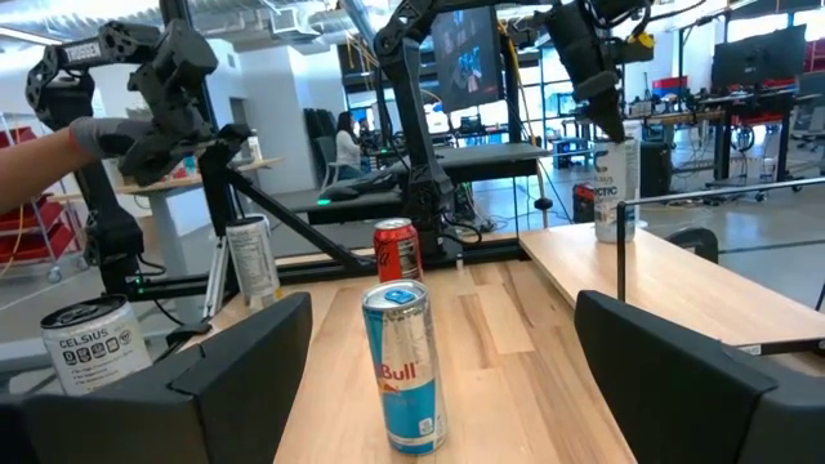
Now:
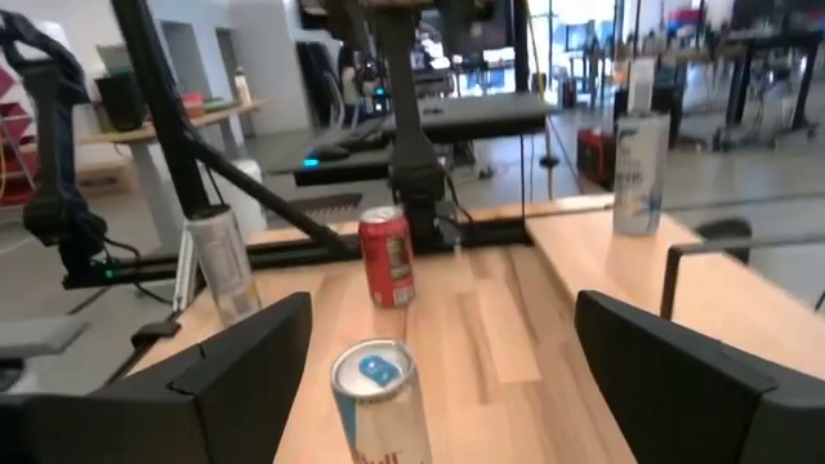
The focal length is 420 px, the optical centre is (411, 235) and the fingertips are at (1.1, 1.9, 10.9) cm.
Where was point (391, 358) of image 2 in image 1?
[408, 290]
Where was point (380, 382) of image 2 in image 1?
[401, 302]
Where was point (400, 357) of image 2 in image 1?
[416, 289]
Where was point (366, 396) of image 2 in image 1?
[391, 310]
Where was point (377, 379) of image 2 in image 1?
[398, 301]
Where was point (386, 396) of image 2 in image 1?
[406, 311]
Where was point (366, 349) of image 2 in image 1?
[389, 287]
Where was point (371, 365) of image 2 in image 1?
[394, 294]
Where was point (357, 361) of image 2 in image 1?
[383, 294]
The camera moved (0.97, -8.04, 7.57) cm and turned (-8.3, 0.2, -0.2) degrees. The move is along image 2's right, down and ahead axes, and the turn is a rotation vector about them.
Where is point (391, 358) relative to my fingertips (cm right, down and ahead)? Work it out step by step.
Match in image 1: (408, 290)
Lens distortion: small
Corrected for the turn = (408, 290) rotated by (8.3, -0.2, 0.2) degrees = (406, 229)
Disparity in y = 229 − 358 = -129 px
Pixels from centre = 229 − 235 = -6 px
Depth = (focal length × move down − pixels from centre × move ahead) / disparity = (420 × (-8.04) − (-6) × 7.57) / (-129) = (-3376.8 − (-45.42)) / (-129) = -3331.38 / (-129) = 25.8 cm
Right of the camera = (x − centre x) × depth / focal length = (391 − 411) × 25.8 / 420 = -1.2 cm
Down from the camera = (y − centre y) × depth / focal length = (358 − 235) × 25.8 / 420 = 7.6 cm
Offset = (right, down, depth) − fingertips = (-1.2, 7.6, 25.8) − (1.1, 1.9, 10.9) = (-2.3, 5.7, 14.9) cm
Would closing now pinch that exact spot? no
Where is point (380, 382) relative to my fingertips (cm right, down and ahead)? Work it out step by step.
Match in image 1: (401, 302)
Lens distortion: small
Corrected for the turn = (401, 302) rotated by (8.3, -0.2, 0.2) degrees = (400, 241)
Disparity in y = 241 − 382 = -141 px
Pixels from centre = 241 − 235 = 6 px
Depth = (focal length × move down − pixels from centre × move ahead) / disparity = (420 × (-8.04) − 6 × 7.57) / (-141) = (-3376.8 − 45.42) / (-141) = -3422.22 / (-141) = 24.3 cm
Right of the camera = (x − centre x) × depth / focal length = (380 − 411) × 24.3 / 420 = -1.8 cm
Down from the camera = (y − centre y) × depth / focal length = (382 − 235) × 24.3 / 420 = 8.5 cm
Offset = (right, down, depth) − fingertips = (-1.8, 8.5, 24.3) − (1.1, 1.9, 10.9) = (-2.9, 6.6, 13.4) cm
Would closing now pinch that exact spot? no
